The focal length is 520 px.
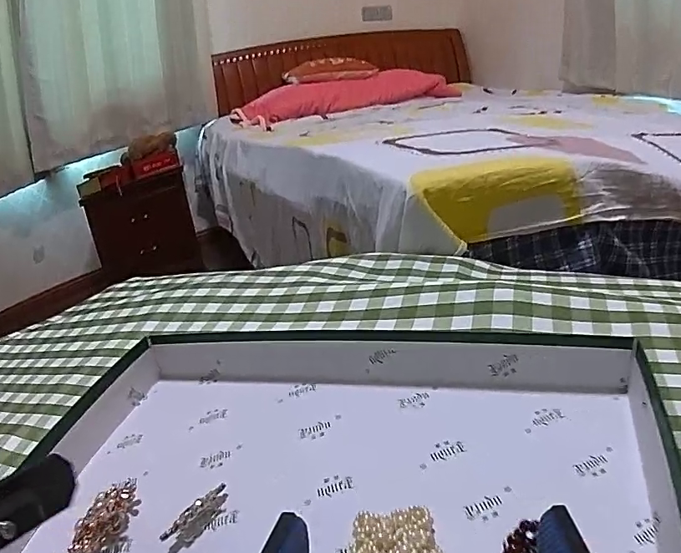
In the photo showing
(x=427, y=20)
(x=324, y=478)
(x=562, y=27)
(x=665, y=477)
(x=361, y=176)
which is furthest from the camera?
(x=427, y=20)

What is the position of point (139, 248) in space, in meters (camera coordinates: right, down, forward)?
(-0.885, -0.158, 2.147)

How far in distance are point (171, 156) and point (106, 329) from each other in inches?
71.55

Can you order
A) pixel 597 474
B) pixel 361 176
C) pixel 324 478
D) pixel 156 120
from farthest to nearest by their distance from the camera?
1. pixel 156 120
2. pixel 361 176
3. pixel 324 478
4. pixel 597 474

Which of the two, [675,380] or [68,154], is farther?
[68,154]

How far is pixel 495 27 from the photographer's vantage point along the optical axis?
2474 mm

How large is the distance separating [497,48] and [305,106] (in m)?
1.187

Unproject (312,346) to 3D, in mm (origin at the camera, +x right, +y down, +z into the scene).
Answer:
(-18, 43, 320)

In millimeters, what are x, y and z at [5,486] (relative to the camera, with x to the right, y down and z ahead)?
(-105, 54, 122)

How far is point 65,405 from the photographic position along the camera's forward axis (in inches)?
14.47

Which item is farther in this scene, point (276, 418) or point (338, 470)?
point (276, 418)

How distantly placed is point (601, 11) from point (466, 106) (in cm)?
82.6

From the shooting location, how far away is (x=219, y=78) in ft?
7.762

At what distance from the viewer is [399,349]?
0.991ft

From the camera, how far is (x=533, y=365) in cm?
27.7

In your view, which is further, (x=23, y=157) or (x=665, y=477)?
(x=23, y=157)

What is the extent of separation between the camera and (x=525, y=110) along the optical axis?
1.294 m

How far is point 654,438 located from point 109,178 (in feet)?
7.336

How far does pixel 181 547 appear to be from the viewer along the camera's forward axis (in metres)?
0.215

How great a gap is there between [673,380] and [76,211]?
2.602 m

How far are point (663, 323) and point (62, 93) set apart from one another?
2.499 meters

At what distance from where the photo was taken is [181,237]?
220.8 centimetres

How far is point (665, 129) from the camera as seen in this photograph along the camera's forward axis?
973 mm
